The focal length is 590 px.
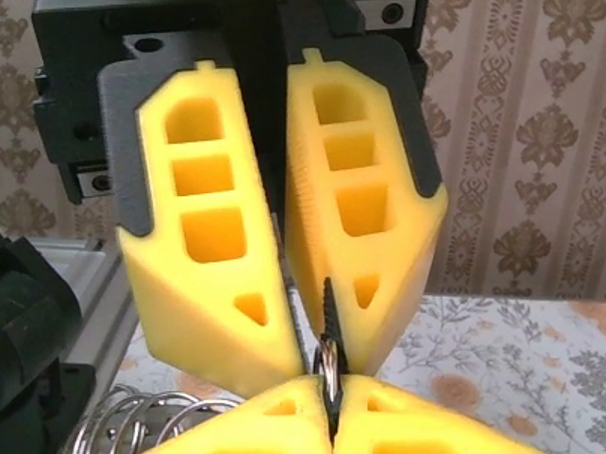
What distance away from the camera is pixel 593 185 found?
25.42 inches

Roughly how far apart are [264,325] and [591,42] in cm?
60.3

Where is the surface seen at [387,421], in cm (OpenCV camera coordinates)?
(1.1, 2.5, 7.6)

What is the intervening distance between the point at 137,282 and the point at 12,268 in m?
0.265

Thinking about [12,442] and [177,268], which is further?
[12,442]

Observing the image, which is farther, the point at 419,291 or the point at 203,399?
the point at 203,399

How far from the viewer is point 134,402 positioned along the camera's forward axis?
0.437 m

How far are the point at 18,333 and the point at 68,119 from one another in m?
0.209

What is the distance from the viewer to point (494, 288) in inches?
27.65

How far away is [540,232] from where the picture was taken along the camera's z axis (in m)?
0.672

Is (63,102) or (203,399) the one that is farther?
(203,399)

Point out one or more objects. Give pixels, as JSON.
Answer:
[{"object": "keyring", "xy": [326, 360]}]

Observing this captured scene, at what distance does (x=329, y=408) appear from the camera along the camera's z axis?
8.0 cm

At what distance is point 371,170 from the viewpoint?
111 mm

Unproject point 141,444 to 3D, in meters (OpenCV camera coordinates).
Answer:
(-0.108, 0.146, 0.409)

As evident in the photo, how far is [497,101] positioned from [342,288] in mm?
559

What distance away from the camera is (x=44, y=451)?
0.382 m

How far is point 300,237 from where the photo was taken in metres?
0.116
